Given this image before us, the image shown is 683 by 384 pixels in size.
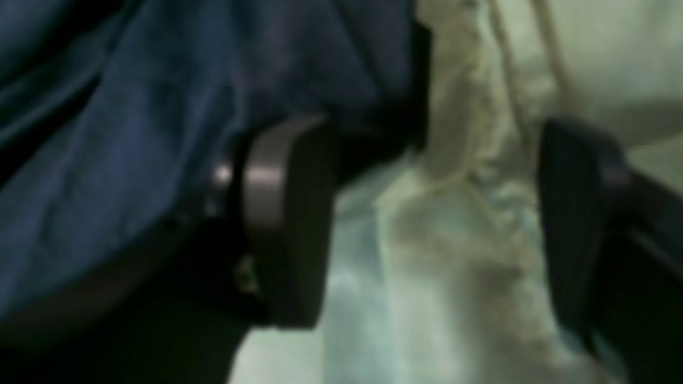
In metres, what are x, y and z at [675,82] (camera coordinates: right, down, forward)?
(0.075, -0.025, 0.102)

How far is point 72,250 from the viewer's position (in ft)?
0.523

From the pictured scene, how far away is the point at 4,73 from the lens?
0.598ft

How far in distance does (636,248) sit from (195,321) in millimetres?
67

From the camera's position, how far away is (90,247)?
6.20 inches

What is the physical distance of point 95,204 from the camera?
159 millimetres

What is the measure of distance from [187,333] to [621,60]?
0.106m

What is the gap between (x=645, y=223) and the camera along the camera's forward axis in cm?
6.9

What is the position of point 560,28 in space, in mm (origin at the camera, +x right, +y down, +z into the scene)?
(53, -40, 115)

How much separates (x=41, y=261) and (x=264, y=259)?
10.4 cm

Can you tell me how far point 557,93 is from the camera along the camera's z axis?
0.111 m

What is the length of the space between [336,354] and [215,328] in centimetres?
5.3

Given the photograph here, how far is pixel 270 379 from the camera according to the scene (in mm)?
146

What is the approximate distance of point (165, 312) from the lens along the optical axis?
2.92 inches

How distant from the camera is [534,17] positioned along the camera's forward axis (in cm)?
11.6

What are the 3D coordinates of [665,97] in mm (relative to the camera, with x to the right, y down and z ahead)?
(72, -21, 101)
